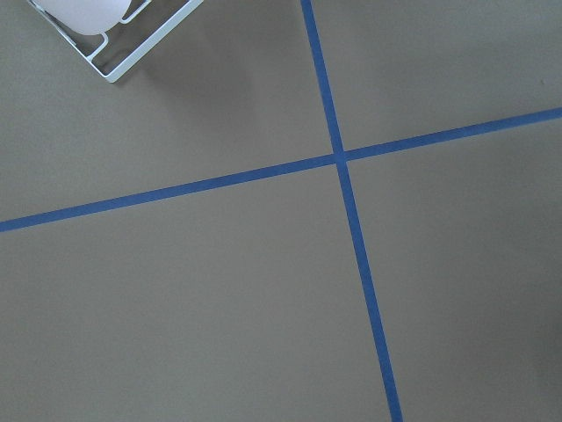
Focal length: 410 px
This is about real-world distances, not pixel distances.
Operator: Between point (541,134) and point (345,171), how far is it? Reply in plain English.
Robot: Best guess: 188 millimetres.
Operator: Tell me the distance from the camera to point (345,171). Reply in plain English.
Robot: About 389 millimetres from the camera.
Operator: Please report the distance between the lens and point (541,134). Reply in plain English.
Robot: 385 millimetres, roughly.
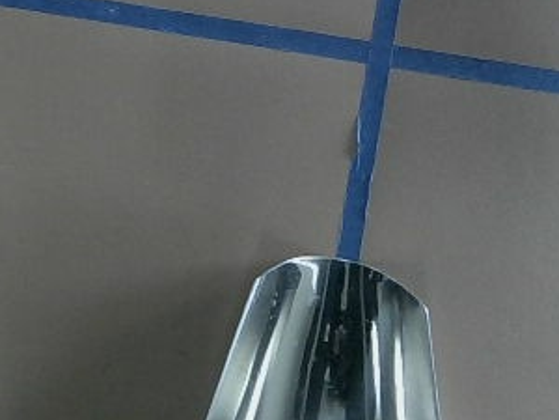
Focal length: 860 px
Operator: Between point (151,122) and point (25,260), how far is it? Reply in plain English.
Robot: Best guess: 79 millimetres.
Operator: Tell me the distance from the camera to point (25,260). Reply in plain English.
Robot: About 366 millimetres from the camera.
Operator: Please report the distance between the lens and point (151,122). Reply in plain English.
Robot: 368 millimetres, roughly.
